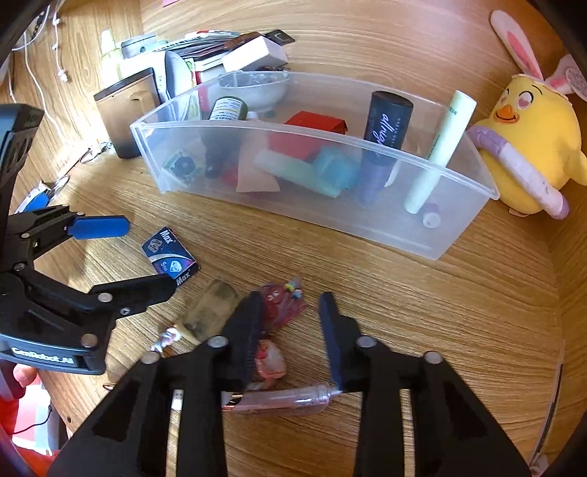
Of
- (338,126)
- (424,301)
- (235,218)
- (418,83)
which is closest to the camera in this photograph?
(424,301)

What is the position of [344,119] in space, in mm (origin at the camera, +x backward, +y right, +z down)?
(-228, 64, -144)

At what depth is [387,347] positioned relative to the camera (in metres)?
0.072

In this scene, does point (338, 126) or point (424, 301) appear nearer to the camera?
point (424, 301)

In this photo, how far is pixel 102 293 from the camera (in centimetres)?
7.9

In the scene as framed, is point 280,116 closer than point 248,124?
No

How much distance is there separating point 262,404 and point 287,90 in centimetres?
29.1

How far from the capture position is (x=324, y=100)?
0.219m

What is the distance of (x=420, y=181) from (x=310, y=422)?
13.6cm

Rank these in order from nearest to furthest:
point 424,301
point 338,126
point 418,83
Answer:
point 424,301 < point 338,126 < point 418,83

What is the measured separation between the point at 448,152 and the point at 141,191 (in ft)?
0.915

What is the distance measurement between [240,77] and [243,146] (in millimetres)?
183

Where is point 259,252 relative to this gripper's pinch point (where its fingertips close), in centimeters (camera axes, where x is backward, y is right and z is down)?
(-2.4, -2.1, -3.1)

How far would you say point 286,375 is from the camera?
0.346 ft

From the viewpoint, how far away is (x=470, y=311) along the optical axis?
11.8 centimetres

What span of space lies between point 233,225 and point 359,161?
0.103 meters

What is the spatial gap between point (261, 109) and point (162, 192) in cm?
16.4

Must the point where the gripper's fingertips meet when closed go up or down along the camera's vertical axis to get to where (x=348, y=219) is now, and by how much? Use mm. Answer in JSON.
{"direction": "up", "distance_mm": 53}

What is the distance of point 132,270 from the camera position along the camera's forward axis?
0.474 ft

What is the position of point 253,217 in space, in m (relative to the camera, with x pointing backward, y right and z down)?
(-0.173, -0.028, -0.021)

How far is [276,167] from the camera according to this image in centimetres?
13.2

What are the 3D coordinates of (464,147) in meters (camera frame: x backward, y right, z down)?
(-0.121, 0.131, -0.072)

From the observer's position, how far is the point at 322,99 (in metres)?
0.219

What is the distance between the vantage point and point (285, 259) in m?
0.149

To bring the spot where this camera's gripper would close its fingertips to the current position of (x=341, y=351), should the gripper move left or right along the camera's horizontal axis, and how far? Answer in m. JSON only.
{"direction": "right", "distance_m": 0.018}

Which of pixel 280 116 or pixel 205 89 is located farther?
pixel 280 116

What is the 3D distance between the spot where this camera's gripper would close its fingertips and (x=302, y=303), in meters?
0.007
